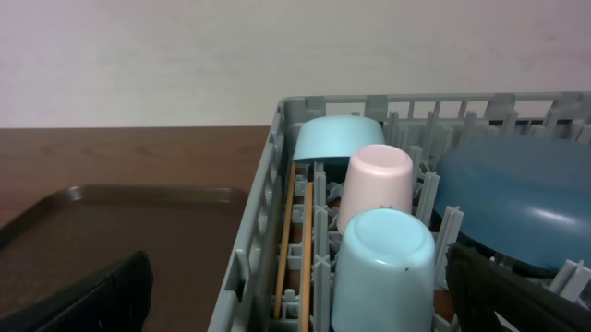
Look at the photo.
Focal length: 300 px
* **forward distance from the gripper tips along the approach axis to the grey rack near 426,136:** 35 centimetres.
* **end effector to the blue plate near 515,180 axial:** 15 centimetres.
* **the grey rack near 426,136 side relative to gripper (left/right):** Right.
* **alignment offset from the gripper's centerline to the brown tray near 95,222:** 25 centimetres left, 15 centimetres down.
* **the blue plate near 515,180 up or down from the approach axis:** Down.
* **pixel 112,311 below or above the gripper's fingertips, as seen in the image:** Below.
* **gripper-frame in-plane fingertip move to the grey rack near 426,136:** 19 centimetres right, 8 centimetres down.
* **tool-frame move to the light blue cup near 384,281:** 5 centimetres right, 6 centimetres down, 6 centimetres forward.
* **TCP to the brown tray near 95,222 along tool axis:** 24 centimetres.
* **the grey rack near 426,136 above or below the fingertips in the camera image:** Above.
